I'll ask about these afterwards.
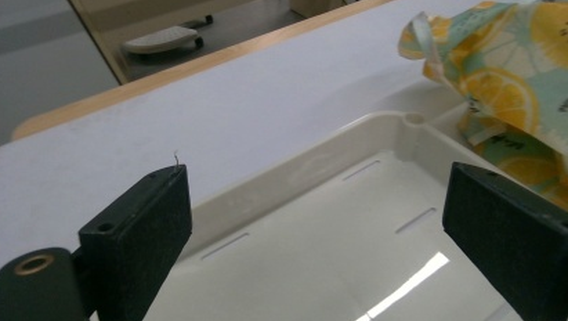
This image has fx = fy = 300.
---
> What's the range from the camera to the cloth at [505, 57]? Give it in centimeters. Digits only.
17.3
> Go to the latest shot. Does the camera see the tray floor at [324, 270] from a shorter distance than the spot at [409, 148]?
Yes
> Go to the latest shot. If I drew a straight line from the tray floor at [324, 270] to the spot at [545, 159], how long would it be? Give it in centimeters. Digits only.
15.5
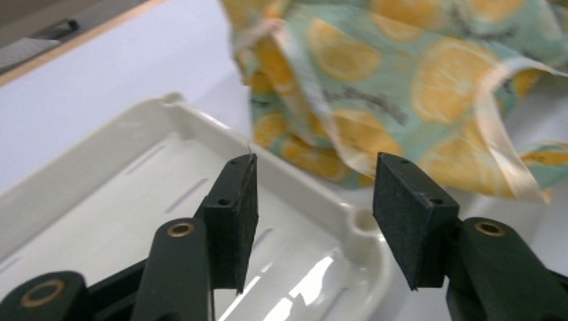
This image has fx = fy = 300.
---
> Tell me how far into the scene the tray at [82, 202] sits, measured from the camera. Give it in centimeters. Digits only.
21.5
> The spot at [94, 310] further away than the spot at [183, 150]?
No
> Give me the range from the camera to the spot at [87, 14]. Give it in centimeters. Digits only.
181.6
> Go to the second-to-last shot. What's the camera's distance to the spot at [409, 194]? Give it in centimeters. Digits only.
21.1
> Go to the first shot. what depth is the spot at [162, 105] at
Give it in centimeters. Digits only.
33.3
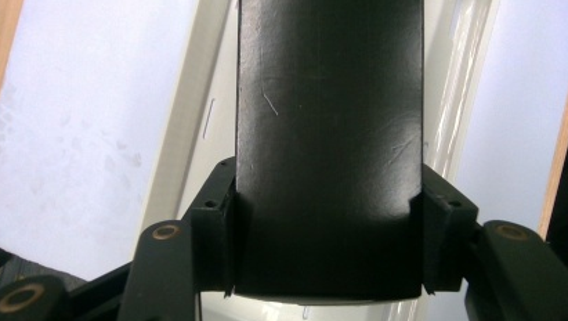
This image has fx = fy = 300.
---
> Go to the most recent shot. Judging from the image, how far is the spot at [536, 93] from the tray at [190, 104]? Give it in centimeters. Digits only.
25.6
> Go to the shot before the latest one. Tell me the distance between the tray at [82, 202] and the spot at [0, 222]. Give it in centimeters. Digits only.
4.3
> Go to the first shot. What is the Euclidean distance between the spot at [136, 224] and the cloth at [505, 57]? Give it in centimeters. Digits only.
20.8
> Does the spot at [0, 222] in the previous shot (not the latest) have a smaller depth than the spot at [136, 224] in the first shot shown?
No
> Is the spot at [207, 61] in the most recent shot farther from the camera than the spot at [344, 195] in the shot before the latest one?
Yes
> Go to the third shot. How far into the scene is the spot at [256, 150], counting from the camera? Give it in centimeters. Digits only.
8.3
